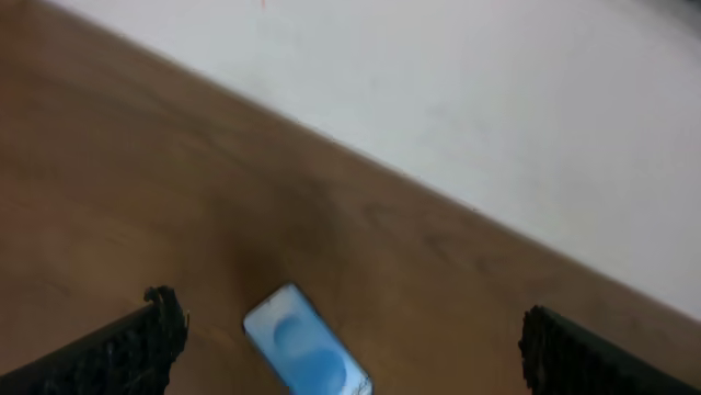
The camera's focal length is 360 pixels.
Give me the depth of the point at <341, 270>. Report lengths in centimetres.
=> about 47.4 centimeters
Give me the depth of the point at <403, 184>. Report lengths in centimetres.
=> about 60.5 centimeters
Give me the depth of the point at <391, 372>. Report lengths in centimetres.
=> about 42.9 centimeters
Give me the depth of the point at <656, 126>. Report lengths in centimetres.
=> about 45.1 centimeters
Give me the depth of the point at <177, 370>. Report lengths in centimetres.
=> about 34.7 centimeters
